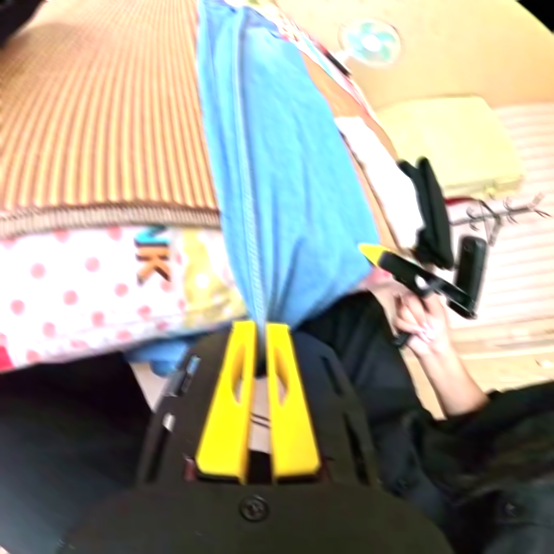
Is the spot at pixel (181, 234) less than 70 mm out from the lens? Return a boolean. False
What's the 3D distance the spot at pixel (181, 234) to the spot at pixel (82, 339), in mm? 92
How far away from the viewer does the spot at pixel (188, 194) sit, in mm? 145
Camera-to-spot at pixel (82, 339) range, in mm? 107
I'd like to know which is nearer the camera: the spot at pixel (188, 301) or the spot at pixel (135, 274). spot at pixel (135, 274)
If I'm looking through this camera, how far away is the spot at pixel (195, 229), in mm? 151
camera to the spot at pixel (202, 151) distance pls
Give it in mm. 167
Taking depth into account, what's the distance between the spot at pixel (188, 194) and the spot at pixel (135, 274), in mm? 62
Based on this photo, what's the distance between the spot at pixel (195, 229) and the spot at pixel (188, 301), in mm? 50
